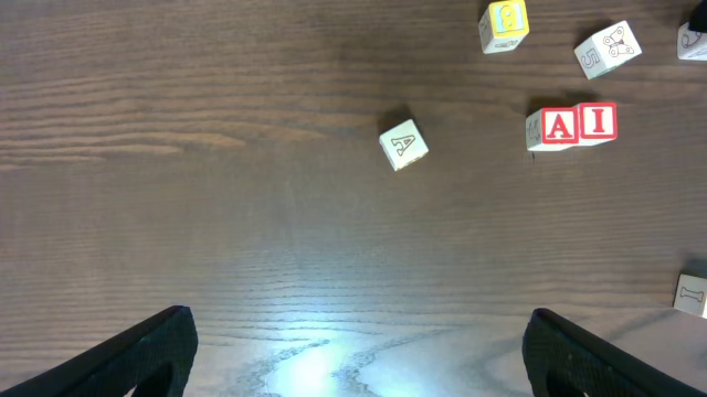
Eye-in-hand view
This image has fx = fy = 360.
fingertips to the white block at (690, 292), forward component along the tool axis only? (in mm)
Roughly 157 mm
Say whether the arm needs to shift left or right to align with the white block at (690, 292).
Right
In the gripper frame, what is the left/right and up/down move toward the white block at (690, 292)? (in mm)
274 mm to the right / 125 mm down
